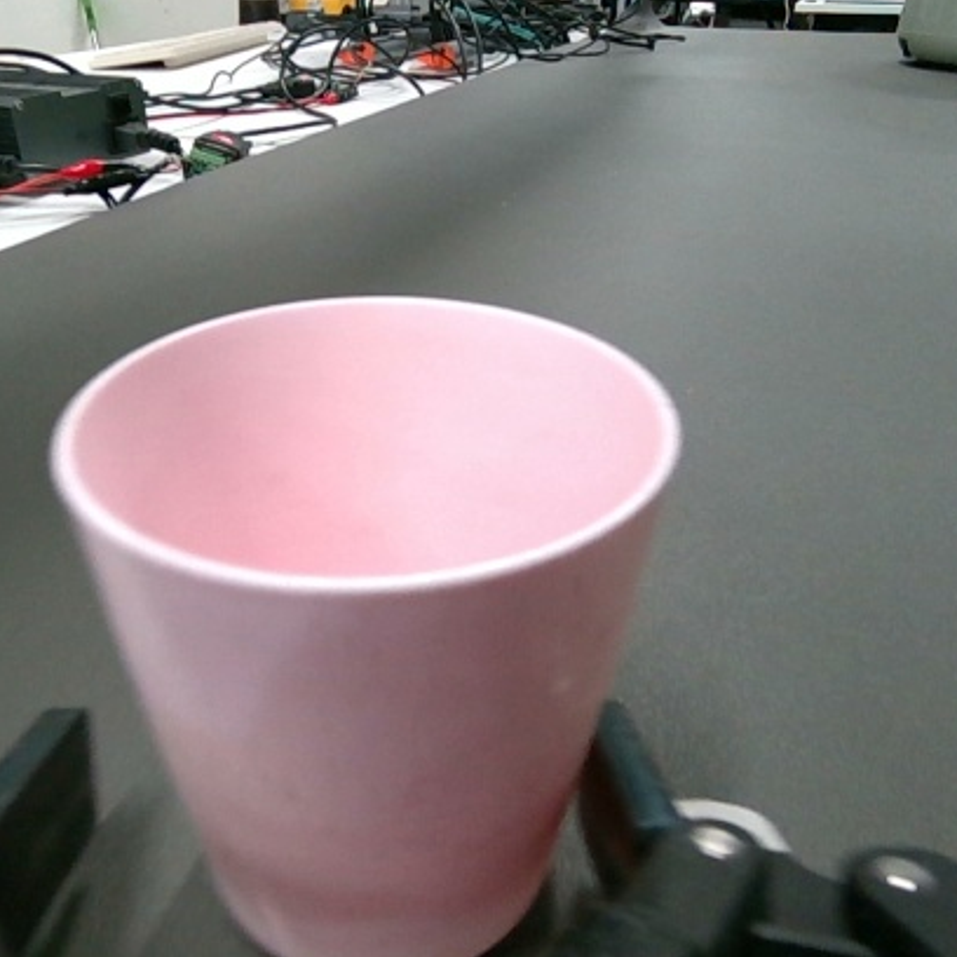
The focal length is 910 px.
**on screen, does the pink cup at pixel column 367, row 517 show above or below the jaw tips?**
above

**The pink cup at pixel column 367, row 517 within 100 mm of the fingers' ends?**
yes

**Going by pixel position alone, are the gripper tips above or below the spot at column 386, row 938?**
above

